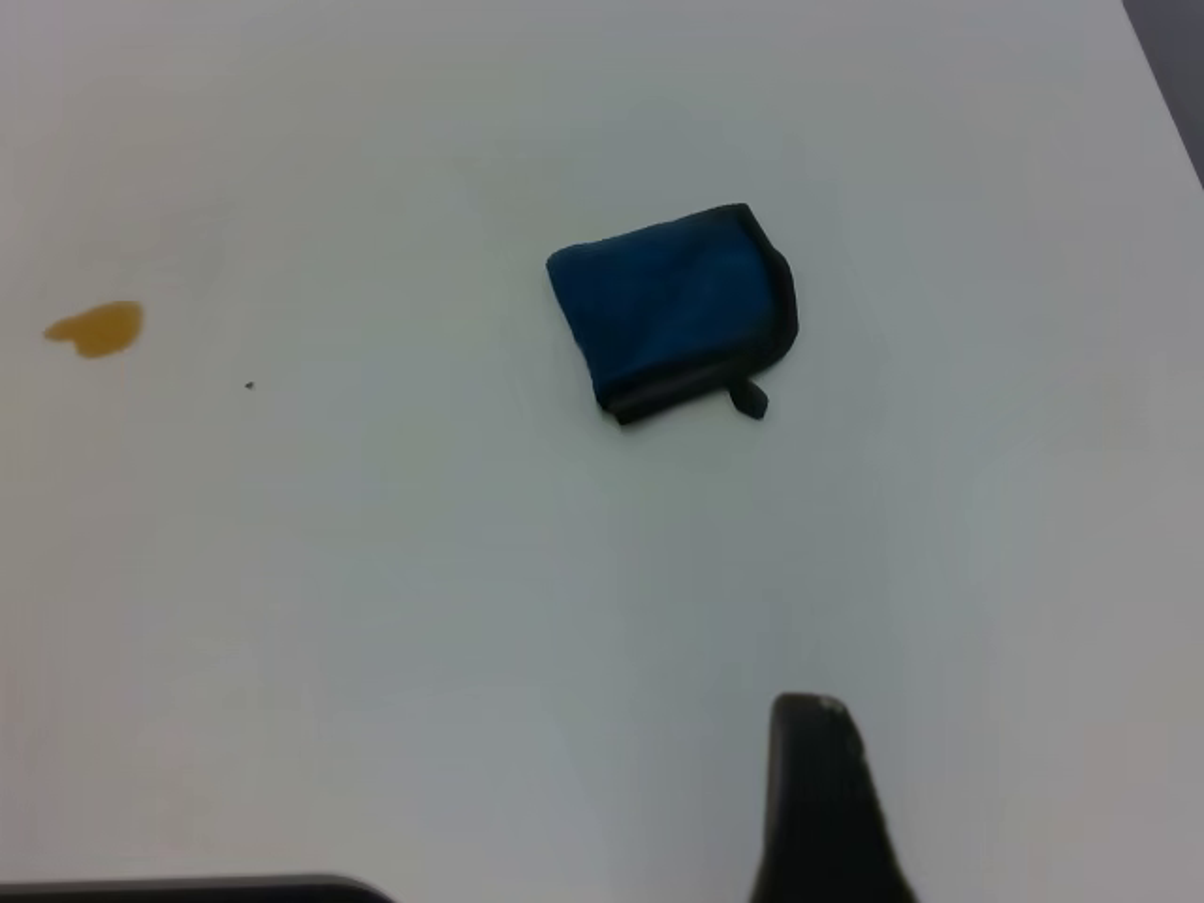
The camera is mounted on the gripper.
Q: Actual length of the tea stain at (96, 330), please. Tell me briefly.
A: Around 4.4 cm long.
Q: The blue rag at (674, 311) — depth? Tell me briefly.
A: Around 57.1 cm.
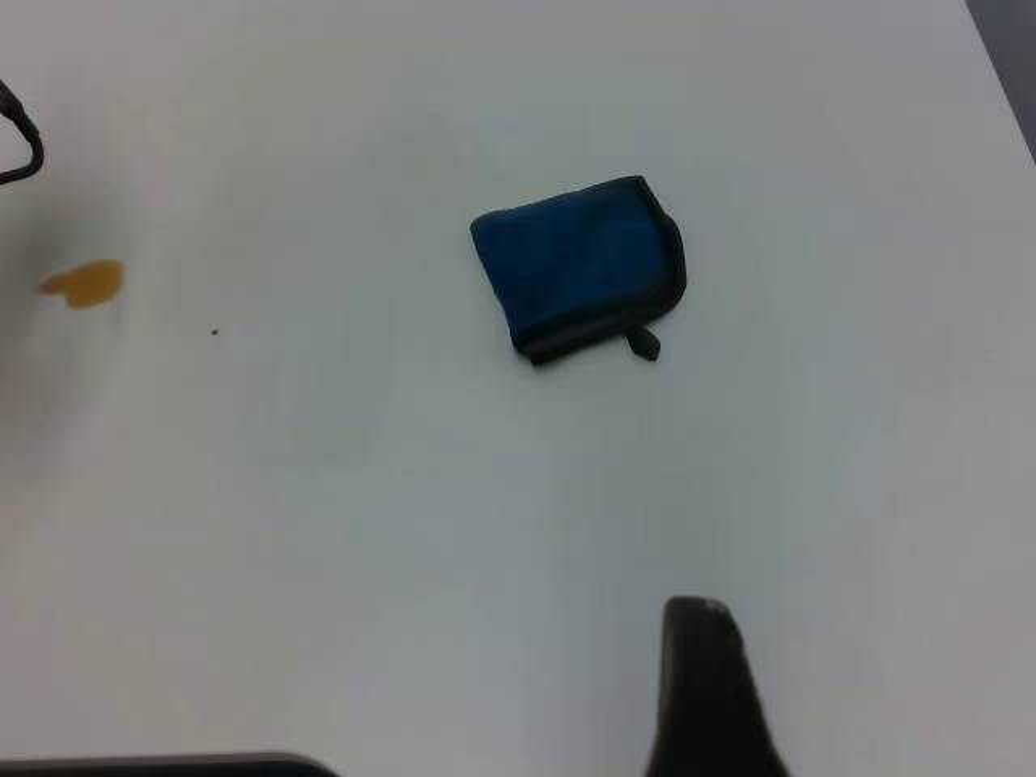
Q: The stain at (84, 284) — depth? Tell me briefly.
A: Around 60.5 cm.
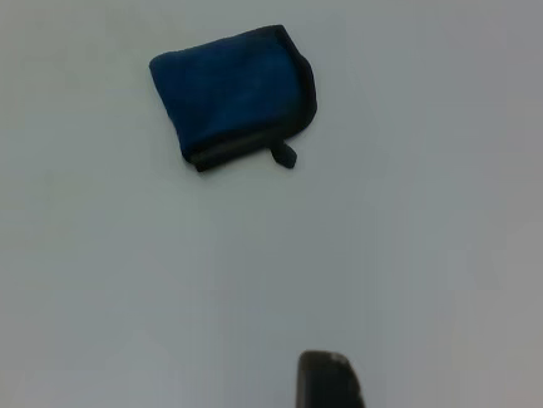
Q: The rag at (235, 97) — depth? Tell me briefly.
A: Around 57.0 cm.
